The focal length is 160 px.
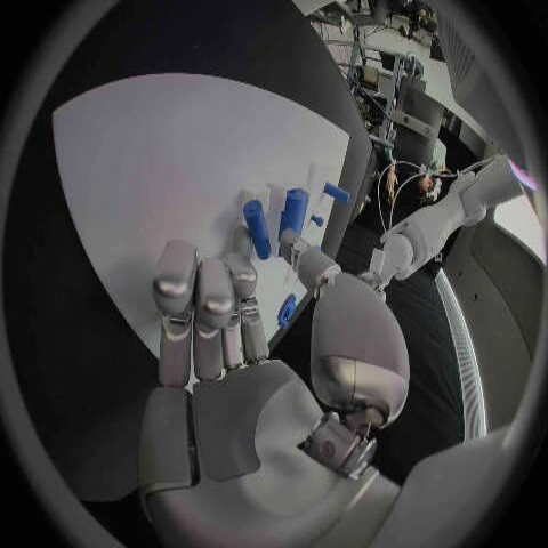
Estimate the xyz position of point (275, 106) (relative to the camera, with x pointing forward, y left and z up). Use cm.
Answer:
(10.5, -0.5, 11.6)

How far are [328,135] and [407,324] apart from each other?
169.5 centimetres

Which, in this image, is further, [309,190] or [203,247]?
[309,190]

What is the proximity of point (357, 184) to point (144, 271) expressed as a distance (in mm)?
668

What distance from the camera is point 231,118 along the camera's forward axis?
0.276ft

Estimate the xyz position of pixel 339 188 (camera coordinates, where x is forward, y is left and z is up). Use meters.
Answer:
(0.228, -0.116, 0.112)

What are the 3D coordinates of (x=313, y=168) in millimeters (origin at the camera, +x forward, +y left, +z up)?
(194, -61, 118)

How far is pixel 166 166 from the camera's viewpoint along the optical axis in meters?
0.069

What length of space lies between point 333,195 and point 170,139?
24.2 cm

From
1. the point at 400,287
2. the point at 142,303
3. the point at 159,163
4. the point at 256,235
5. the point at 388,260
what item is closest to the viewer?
the point at 159,163

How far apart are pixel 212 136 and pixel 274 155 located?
67 mm

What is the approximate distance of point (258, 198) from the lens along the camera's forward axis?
14.1 centimetres

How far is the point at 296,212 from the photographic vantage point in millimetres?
150

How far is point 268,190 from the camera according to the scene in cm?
14.7

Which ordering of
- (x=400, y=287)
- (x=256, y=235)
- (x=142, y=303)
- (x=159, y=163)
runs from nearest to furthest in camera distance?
(x=159, y=163)
(x=142, y=303)
(x=256, y=235)
(x=400, y=287)

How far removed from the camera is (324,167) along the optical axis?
0.221 meters

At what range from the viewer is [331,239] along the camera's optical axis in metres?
0.478

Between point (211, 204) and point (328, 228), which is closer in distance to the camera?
point (211, 204)

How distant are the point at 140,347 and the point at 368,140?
713 mm

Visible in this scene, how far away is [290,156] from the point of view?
14.9 centimetres

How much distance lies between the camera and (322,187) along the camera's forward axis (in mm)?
245

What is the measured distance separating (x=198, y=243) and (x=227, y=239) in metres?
0.029

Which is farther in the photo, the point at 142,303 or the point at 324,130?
the point at 324,130
